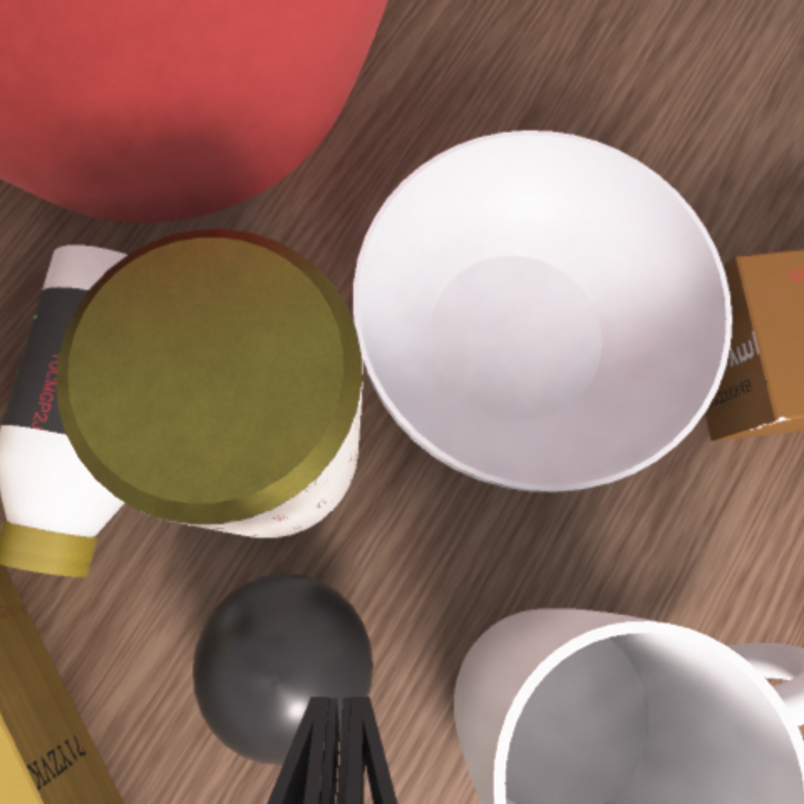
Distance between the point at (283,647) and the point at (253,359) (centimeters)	9.4
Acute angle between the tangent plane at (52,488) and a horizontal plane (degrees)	31
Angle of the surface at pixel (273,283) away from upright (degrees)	90
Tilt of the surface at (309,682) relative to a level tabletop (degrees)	21
